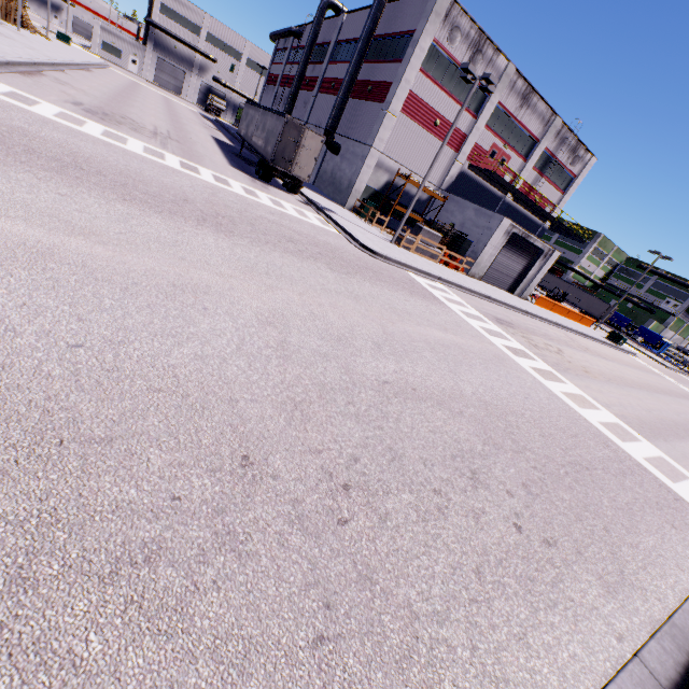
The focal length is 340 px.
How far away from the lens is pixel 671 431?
47.5 ft

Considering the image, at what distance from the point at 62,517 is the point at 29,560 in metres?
0.31

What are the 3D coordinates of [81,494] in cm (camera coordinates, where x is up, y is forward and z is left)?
(-119, 272, 208)

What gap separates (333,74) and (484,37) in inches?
599

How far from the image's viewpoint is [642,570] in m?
5.25

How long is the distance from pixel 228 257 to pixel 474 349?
804 centimetres

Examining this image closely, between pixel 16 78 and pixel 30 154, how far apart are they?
38.0 feet

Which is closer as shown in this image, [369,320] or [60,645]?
[60,645]

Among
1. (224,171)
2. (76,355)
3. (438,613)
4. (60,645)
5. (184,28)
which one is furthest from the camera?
(184,28)

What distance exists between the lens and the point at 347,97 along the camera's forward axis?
2848 cm

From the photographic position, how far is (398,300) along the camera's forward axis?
1226 cm

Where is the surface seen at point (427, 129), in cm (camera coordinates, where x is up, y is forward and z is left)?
(1718, 2756, -668)

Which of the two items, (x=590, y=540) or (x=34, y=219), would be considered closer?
(x=590, y=540)

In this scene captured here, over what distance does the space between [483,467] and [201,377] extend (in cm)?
459

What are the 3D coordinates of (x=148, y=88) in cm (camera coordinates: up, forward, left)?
(3569, 4809, 2743)

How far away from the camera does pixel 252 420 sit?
4215 mm

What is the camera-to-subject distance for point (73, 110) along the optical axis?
1449 centimetres

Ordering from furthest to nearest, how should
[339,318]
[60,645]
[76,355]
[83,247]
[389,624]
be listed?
1. [339,318]
2. [83,247]
3. [76,355]
4. [389,624]
5. [60,645]

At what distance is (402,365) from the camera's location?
25.1 feet

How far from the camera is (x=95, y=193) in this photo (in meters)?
8.00

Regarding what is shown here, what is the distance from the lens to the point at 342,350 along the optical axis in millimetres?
6941

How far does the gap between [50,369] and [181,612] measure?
273 centimetres

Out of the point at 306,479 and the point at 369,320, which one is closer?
the point at 306,479
